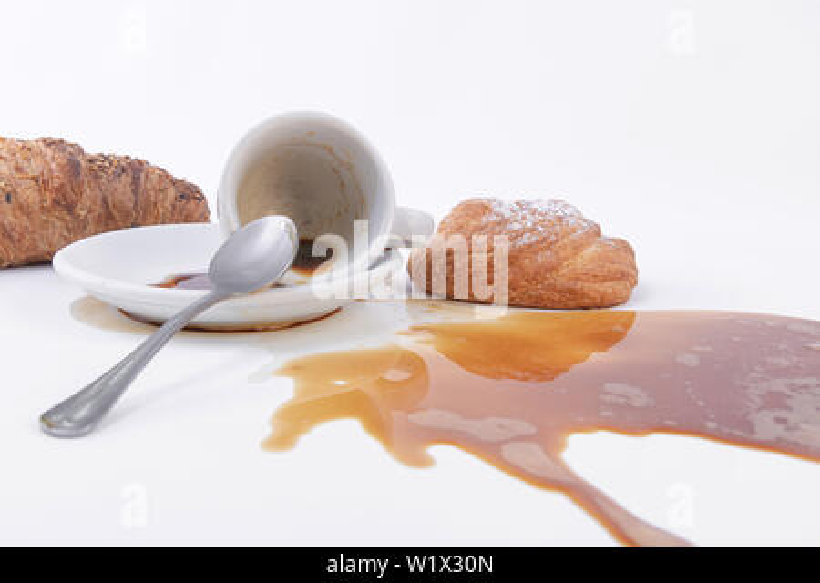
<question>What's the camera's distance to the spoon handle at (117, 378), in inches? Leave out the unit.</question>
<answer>14.7</answer>
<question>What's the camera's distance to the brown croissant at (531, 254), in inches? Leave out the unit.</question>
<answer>19.6</answer>
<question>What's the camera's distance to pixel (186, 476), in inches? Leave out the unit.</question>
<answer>13.6</answer>
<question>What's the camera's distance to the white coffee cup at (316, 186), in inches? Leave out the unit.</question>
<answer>19.9</answer>
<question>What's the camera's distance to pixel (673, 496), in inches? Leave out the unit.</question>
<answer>13.4</answer>
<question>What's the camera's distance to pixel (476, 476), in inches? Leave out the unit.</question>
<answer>13.7</answer>
